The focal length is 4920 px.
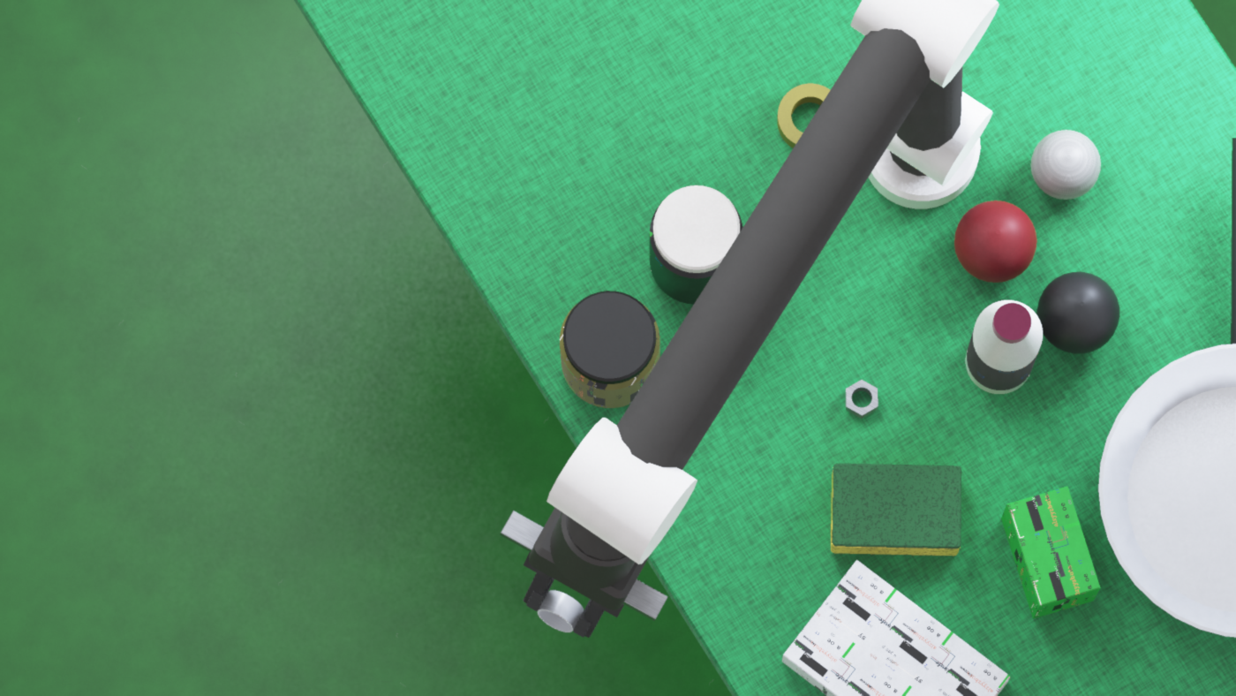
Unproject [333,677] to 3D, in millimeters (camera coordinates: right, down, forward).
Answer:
(-279, 323, 4826)

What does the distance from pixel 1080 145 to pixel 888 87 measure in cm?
55.5

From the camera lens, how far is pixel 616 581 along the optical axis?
3.564m

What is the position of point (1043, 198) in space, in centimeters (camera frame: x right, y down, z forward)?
(34.9, -12.3, 403.4)

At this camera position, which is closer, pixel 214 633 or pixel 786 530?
pixel 786 530

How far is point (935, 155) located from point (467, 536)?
1.081 m

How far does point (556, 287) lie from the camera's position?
4.021 m

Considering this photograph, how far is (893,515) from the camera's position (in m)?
3.939

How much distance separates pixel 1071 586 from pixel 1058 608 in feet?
0.155

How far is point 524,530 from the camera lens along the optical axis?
361.4 centimetres

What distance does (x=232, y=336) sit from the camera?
489.9 cm

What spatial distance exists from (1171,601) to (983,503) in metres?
0.173

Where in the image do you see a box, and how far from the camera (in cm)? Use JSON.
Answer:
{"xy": [885, 646], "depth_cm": 392.1}

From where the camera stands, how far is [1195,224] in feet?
13.216

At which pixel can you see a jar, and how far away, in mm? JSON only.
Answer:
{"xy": [608, 348], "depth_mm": 3908}

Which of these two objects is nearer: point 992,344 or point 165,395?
point 992,344

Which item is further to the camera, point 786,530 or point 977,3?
point 786,530

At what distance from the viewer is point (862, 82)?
136.47 inches

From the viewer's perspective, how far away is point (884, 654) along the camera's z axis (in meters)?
3.919
